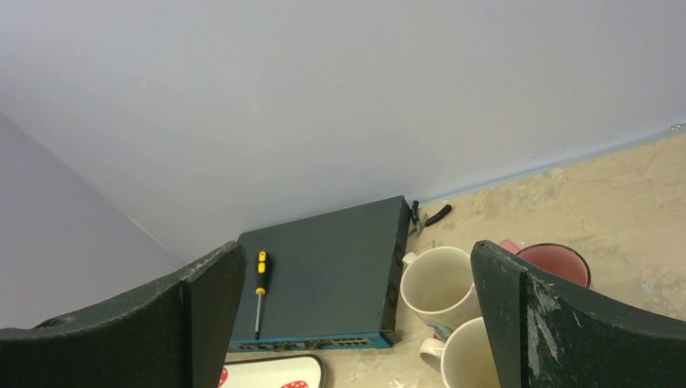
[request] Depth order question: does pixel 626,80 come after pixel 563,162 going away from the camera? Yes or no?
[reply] no
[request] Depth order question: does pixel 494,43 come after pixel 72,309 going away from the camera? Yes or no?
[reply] no
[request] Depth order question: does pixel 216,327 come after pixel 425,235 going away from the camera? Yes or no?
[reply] no
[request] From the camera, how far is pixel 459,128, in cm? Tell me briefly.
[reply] The camera is 67.7 centimeters from pixel 459,128.
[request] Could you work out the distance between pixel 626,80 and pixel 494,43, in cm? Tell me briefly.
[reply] Roughly 21.1 centimeters in a straight line.
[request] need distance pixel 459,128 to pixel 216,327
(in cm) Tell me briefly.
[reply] It comes to 62.6 centimeters.
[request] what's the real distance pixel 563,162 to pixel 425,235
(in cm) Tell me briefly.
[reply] Somewhere around 27.0 centimeters.
